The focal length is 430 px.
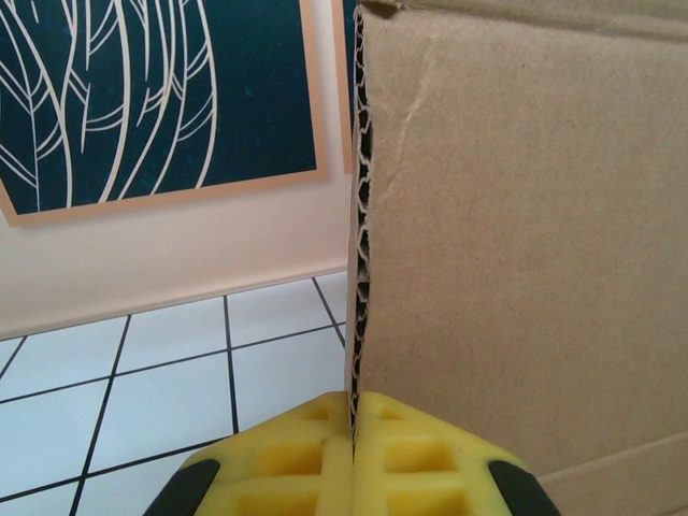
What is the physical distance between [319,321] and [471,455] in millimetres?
348

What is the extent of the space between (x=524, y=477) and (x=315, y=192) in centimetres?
44.7

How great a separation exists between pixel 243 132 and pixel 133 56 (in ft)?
0.39

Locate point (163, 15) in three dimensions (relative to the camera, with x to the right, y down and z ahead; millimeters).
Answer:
(-162, -223, 383)

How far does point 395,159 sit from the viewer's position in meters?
0.10

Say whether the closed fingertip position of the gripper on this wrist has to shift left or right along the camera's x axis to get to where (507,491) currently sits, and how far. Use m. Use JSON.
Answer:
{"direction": "right", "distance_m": 0.021}

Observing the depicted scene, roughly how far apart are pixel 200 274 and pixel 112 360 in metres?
0.14

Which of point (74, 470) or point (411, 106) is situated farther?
point (74, 470)

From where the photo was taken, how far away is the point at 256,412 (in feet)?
1.03

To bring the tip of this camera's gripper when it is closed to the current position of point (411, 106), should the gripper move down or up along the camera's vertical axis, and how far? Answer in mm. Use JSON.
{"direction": "up", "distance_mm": 71}

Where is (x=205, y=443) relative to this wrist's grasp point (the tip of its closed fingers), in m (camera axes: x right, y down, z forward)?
(-0.096, 0.093, 0.199)

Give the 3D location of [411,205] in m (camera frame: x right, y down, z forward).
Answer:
(0.018, -0.014, 0.109)

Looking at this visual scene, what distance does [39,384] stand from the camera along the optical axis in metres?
0.36

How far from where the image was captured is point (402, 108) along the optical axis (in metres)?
0.10

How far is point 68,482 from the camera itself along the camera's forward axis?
0.897ft

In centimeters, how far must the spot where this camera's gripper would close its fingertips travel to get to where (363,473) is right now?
3.3

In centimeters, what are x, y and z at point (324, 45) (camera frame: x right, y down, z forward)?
(-1.8, -21.8, 42.9)

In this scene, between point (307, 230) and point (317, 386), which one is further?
point (307, 230)

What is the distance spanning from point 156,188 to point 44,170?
0.10 meters

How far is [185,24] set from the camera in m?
0.39

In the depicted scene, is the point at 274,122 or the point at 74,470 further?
the point at 274,122

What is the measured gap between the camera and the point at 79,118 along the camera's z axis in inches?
15.71

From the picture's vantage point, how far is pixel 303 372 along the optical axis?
350 millimetres

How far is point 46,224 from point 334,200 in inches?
11.91

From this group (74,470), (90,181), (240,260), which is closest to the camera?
(74,470)

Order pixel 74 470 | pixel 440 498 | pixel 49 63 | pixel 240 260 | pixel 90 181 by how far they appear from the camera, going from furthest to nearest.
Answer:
pixel 240 260 → pixel 90 181 → pixel 49 63 → pixel 74 470 → pixel 440 498

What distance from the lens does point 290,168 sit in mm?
472
